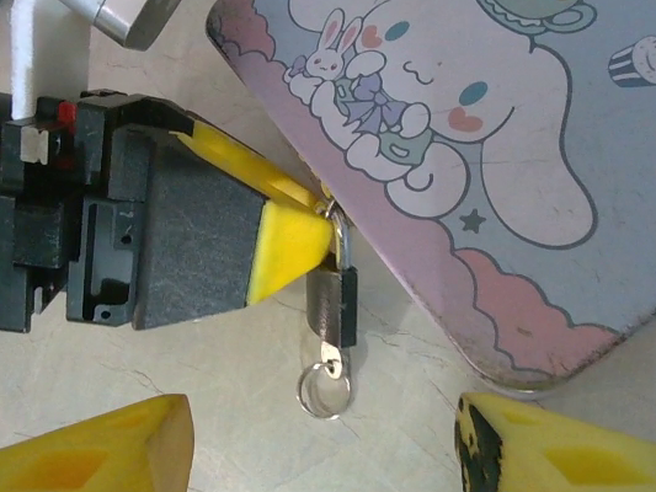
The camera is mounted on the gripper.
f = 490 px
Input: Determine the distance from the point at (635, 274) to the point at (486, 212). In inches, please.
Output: roughly 1.4 inches
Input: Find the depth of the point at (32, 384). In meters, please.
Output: roughly 0.245 meters
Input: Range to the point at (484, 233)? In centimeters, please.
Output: roughly 12.6 centimeters
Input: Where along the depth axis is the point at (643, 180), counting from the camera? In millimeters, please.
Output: roughly 119 millimeters
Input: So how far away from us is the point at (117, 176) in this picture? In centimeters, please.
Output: roughly 13.4 centimeters
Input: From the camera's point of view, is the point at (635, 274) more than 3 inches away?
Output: yes
